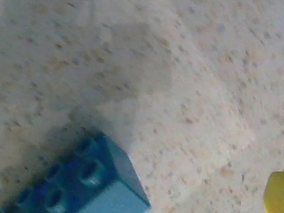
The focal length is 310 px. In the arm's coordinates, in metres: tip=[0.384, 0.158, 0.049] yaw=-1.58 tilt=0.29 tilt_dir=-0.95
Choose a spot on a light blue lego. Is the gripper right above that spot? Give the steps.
Light blue lego: at (65, 204)
Going straight down, the gripper lands at: (102, 157)
Gap right in the image ≈ -0.014 m
Gap up in the image ≈ -0.014 m
Image right, in the arm's axes = (cos(yaw), sin(yaw)) = (cos(-1.58), sin(-1.58)) = (-0.009, -1.000)
Image up, in the arm's axes = (-sin(yaw), cos(yaw)) = (1.000, -0.009)
Move = gap right · image right + gap up · image up = -0.014 · (-0.009, -1.000) + (-0.014) · (1.000, -0.009) = (-0.014, 0.014) m
Goal = tip + move = (0.384, 0.158) + (-0.014, 0.014) = (0.370, 0.172) m
Length of the move = √((-0.014)² + 0.014²) = 0.01980 m
Lined up (within 0.02 m)? 0.01980 < 0.02, so yes
